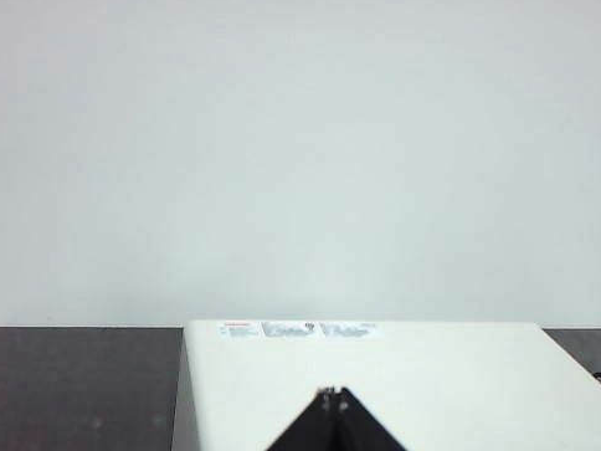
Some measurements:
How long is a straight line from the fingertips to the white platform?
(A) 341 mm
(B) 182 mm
A
